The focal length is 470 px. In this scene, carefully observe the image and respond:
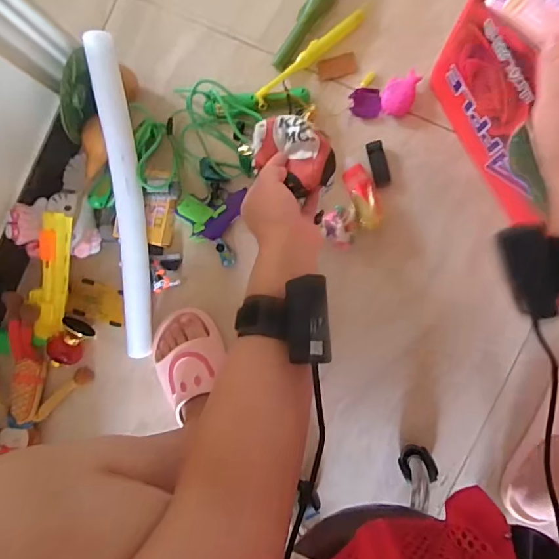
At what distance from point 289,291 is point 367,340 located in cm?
35.7

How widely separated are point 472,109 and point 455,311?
284 millimetres

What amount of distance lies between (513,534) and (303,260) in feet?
0.961

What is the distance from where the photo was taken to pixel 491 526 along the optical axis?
1.267 ft

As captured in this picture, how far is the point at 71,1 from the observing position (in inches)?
29.15

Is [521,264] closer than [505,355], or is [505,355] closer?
[521,264]

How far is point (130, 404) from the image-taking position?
2.554ft

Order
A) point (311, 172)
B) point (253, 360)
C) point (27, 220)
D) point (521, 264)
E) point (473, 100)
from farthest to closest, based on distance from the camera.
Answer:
point (27, 220)
point (473, 100)
point (311, 172)
point (253, 360)
point (521, 264)

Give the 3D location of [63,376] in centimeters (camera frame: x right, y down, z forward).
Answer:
(-35.7, 16.0, 77.3)

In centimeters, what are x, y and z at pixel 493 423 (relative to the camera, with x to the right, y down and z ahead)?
(32.1, 21.6, 70.2)

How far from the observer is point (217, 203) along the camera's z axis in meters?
0.719

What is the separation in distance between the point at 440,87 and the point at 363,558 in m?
0.616

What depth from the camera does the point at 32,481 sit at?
293mm

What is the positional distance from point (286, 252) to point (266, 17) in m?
0.487

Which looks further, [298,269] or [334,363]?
[334,363]

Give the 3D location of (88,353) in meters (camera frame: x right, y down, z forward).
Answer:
(-0.312, 0.122, 0.767)

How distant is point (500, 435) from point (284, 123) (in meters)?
0.548

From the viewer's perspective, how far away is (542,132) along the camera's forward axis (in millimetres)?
349

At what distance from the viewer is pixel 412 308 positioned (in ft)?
2.307

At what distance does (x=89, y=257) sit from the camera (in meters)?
0.737

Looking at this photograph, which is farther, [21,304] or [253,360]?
[21,304]

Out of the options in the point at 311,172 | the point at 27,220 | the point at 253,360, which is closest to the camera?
the point at 253,360

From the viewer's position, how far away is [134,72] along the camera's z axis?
2.371ft
